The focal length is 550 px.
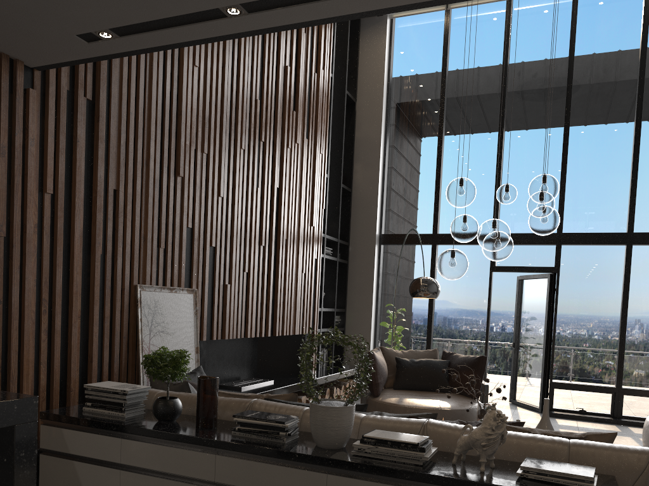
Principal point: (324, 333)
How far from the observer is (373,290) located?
27.8 feet

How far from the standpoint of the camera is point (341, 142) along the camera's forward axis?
809 cm

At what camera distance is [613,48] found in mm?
7378

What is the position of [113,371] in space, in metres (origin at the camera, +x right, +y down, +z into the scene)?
(-1.49, 0.27, 3.90)

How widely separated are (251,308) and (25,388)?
2.66 meters

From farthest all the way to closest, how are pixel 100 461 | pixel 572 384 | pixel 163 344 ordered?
1. pixel 572 384
2. pixel 163 344
3. pixel 100 461

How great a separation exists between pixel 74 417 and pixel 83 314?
3.01ft

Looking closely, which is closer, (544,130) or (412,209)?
(544,130)

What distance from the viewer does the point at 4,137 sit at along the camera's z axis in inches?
120

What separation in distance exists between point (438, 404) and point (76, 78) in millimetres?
4279

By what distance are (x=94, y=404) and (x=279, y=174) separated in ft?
12.2

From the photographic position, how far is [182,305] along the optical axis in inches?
178

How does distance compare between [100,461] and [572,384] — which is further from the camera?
[572,384]

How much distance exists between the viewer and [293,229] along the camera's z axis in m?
6.37

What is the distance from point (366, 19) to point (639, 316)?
230 inches

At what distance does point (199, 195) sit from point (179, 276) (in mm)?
741

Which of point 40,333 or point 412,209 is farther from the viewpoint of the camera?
point 412,209

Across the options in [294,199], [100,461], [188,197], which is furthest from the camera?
[294,199]

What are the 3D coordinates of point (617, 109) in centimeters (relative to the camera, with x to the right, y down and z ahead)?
(390, -298, 738)

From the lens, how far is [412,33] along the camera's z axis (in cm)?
840

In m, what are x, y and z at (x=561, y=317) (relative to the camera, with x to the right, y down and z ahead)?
(3.30, -0.21, 7.70)

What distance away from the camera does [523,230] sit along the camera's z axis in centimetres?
787

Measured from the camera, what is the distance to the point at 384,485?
91.5 inches
